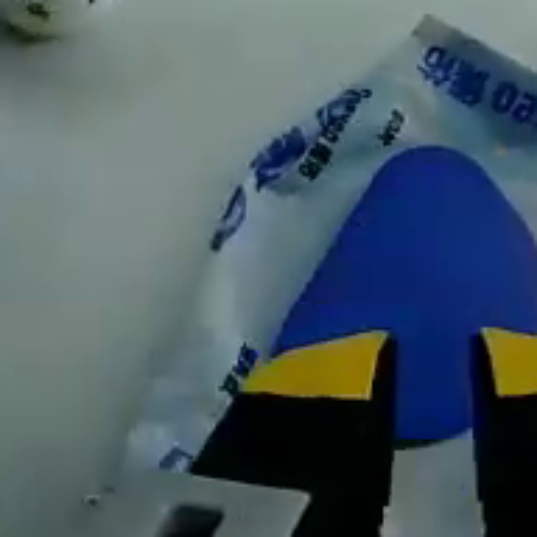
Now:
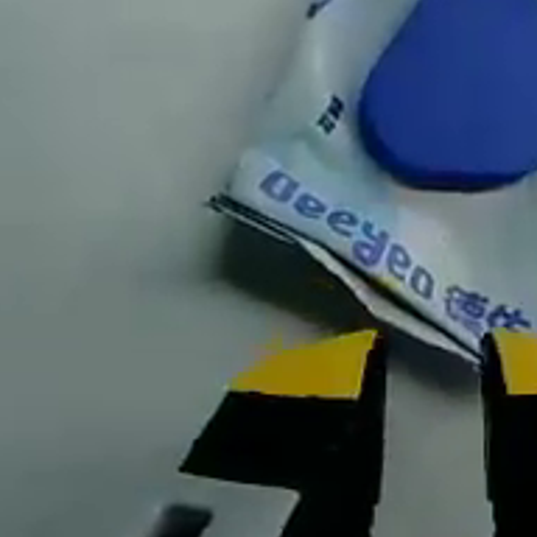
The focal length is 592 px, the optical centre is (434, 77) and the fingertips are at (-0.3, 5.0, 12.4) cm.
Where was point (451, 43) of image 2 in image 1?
[392, 261]
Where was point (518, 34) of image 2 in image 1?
[473, 243]
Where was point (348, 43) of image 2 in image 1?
[264, 275]
